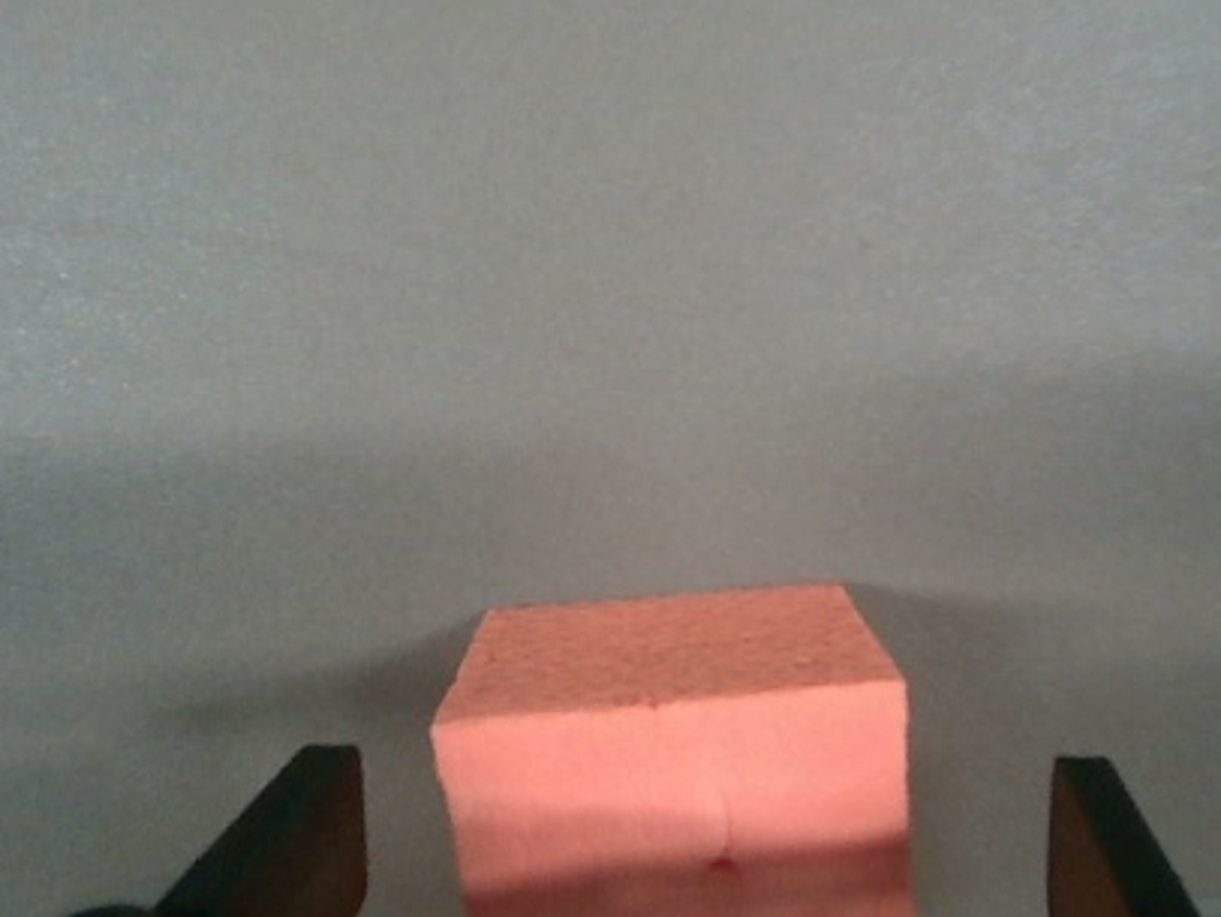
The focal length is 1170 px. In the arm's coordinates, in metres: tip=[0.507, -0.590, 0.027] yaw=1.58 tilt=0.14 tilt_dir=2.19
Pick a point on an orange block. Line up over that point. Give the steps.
Orange block: at (684, 837)
Where the gripper would land: (709, 823)
Offset right in the picture ≈ -0.004 m
Offset up in the picture ≈ 0.007 m
Picture right, in the arm's axes = (cos(yaw), sin(yaw)) = (cos(1.58), sin(1.58)) = (-0.009, 1.000)
Picture up, in the arm's axes = (-sin(yaw), cos(yaw)) = (-1.000, -0.009)
Move = offset right × picture right + offset up × picture up = -0.004 × (-0.009, 1.000) + 0.007 × (-1.000, -0.009) = (-0.007, -0.004) m
Target = tip + move = (0.507, -0.590) + (-0.007, -0.004) = (0.500, -0.594) m
Length of the move = √((-0.007)² + (-0.004)²) = 0.008 m
Lined up before moving (within 0.02 m)? 0.008 < 0.02, so yes
